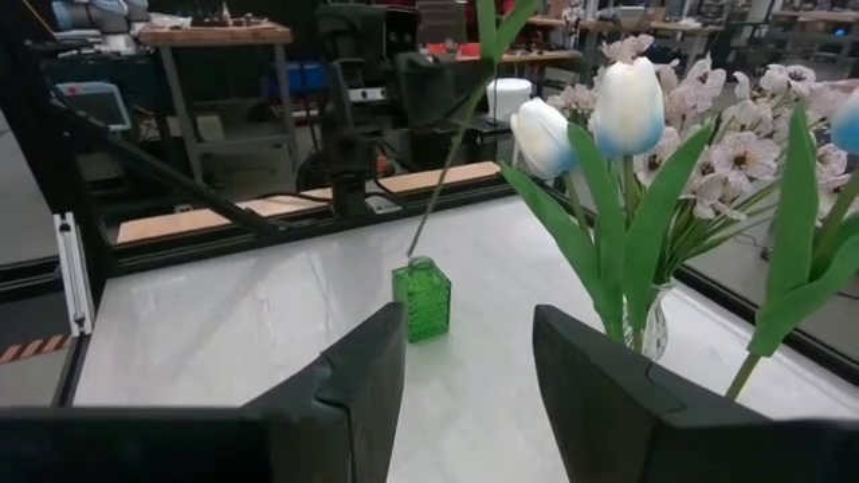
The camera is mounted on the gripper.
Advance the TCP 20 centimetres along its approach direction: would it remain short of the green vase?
Yes.
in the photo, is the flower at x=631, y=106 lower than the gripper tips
No.
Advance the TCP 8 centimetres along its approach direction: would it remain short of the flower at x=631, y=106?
Yes.
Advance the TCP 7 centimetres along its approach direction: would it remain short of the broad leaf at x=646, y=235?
Yes.
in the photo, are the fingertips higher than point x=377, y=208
No.
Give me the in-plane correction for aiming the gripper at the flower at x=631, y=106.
Right 8.4 centimetres, up 4.5 centimetres.
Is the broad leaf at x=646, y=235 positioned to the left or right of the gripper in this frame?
Right.
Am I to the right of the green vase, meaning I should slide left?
Yes.
